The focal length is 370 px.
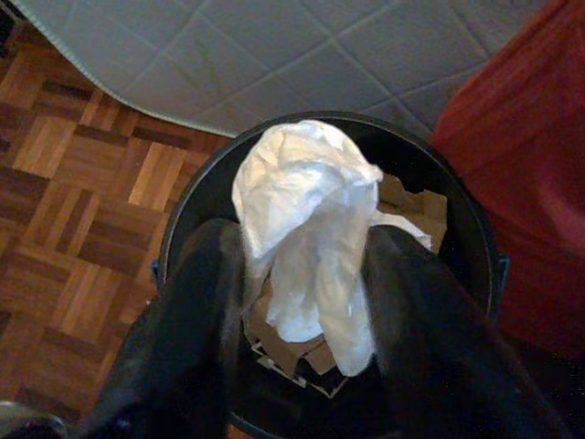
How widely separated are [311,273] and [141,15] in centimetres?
44.3

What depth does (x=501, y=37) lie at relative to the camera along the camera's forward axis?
0.30m

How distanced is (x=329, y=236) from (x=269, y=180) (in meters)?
0.02

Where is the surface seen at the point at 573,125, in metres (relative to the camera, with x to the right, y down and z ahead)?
(0.136, -0.044, 0.176)

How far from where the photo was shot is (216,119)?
62.9 centimetres

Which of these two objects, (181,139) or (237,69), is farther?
(181,139)

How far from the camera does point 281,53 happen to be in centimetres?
41.1

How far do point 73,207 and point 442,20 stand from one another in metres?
0.67

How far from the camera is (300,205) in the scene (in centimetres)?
8.3

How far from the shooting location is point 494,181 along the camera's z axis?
0.871 feet

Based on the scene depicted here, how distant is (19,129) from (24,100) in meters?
0.07

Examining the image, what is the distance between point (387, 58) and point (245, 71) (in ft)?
0.60

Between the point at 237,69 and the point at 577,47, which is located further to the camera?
the point at 237,69

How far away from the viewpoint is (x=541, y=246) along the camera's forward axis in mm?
284

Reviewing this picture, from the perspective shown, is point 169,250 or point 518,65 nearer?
point 518,65

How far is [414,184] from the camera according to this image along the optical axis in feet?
1.20

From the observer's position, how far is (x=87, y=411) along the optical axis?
0.58 metres

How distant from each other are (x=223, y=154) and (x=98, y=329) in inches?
17.99

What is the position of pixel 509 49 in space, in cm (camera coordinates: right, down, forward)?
(11.4, -8.8, 19.1)

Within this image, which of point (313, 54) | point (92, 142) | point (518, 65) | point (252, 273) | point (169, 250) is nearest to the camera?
point (252, 273)

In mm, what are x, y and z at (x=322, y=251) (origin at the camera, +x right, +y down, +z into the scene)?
(8, 9, 96)

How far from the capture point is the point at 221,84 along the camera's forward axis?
510 mm

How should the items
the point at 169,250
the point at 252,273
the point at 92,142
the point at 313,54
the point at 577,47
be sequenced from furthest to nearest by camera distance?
the point at 92,142, the point at 313,54, the point at 169,250, the point at 577,47, the point at 252,273
